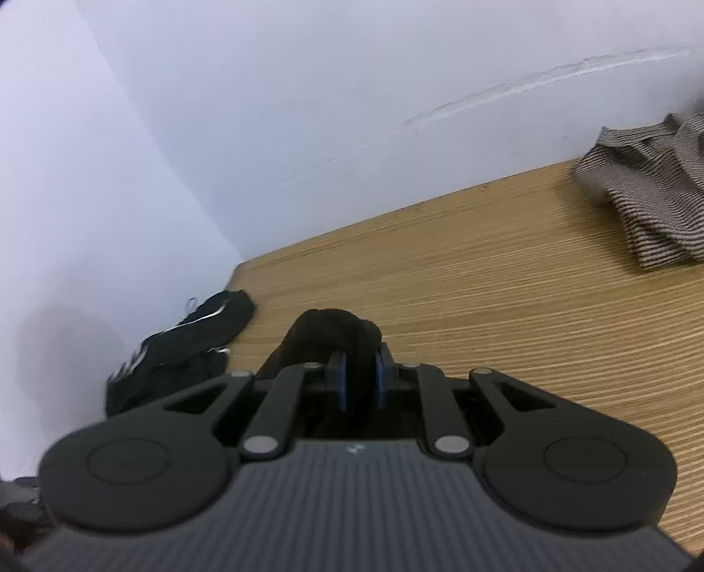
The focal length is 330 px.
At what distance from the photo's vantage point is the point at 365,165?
24.16 inches

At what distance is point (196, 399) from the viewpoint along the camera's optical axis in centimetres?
8.0

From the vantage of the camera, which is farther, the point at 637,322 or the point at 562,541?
the point at 637,322

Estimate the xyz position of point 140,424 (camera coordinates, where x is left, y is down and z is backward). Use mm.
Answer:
(51, 28, -60)

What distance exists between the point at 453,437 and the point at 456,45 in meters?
0.59

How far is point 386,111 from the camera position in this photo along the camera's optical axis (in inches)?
20.81

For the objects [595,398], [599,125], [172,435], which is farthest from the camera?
[599,125]

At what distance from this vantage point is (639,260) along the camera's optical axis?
27.8 cm

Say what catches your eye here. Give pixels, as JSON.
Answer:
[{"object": "striped garment", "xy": [651, 189]}]

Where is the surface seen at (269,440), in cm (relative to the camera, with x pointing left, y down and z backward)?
(1.9, 2.9, -6.3)

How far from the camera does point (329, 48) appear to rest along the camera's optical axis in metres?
0.46

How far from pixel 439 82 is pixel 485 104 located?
9.1cm

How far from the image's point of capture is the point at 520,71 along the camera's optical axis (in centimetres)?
40.1

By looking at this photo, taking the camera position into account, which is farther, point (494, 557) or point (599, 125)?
point (599, 125)

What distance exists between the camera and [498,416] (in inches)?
2.72

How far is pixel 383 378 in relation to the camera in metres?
0.10

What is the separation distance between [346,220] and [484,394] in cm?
66.8

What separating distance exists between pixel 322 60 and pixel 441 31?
223 mm
